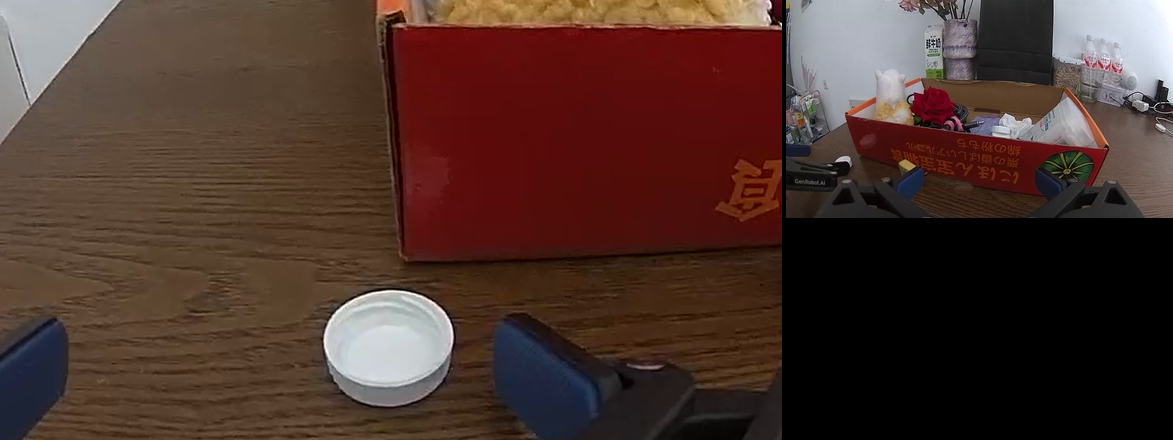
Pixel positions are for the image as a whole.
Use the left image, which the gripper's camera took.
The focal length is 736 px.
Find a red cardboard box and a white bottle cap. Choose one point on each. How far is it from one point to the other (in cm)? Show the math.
Red cardboard box: pixel (634, 145), depth: about 16.0 cm
White bottle cap: pixel (388, 347), depth: about 16.2 cm
Offset across the image: about 7.5 cm
Depth offset = 16.2 - 16.0 = 0.2 cm
Total distance = sqrt(offset across the image^2 + depth offset^2) = sqrt(7.5^2 + 0.2^2) = 7.5 cm
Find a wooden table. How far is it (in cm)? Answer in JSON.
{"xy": [192, 115], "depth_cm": 28.5}
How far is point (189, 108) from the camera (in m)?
0.289
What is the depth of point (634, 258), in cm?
18.4
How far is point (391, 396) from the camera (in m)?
0.156
